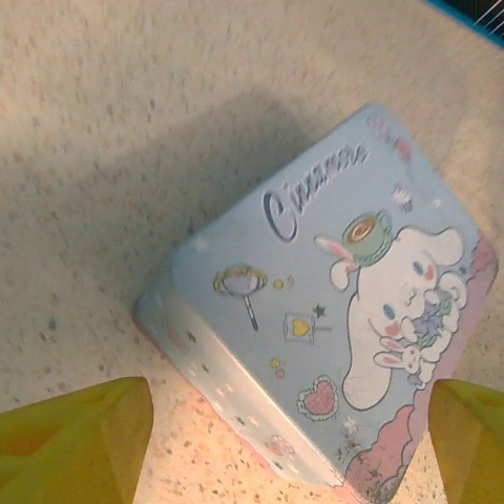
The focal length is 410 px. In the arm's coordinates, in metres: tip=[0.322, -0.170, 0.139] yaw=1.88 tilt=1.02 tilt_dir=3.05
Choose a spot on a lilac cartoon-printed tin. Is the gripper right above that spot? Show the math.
Lilac cartoon-printed tin: at (315, 312)
Where the gripper would land: (148, 418)
Offset right in the picture ≈ 0.044 m
Offset up in the picture ≈ 0.039 m
Picture right, in the arm's axes = (cos(yaw), sin(yaw)) = (cos(1.88), sin(1.88)) = (-0.304, 0.953)
Picture up, in the arm's axes = (-sin(yaw), cos(yaw)) = (-0.953, -0.304)
Move = offset right × picture right + offset up × picture up = 0.044 × (-0.304, 0.953) + 0.039 × (-0.953, -0.304) = (-0.051, 0.030) m
New position = tip + move = (0.322, -0.170) + (-0.051, 0.030) = (0.271, -0.140) m
Length of the move = √((-0.051)² + 0.030²) = 0.059 m
Lined up (within 0.02 m)? 0.059 ≥ 0.02, so no
